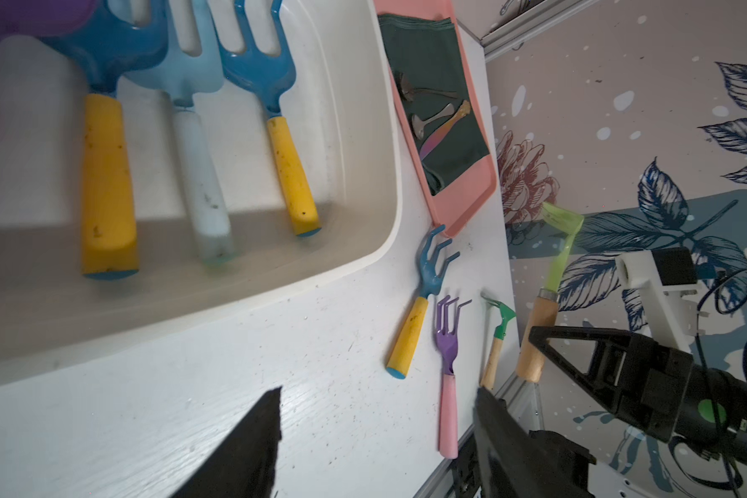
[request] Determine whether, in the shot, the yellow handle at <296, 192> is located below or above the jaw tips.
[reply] above
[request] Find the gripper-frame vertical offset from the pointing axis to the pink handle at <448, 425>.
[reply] down: 316 mm
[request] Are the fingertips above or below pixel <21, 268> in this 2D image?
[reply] below
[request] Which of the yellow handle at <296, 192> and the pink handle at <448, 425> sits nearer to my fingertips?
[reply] yellow handle
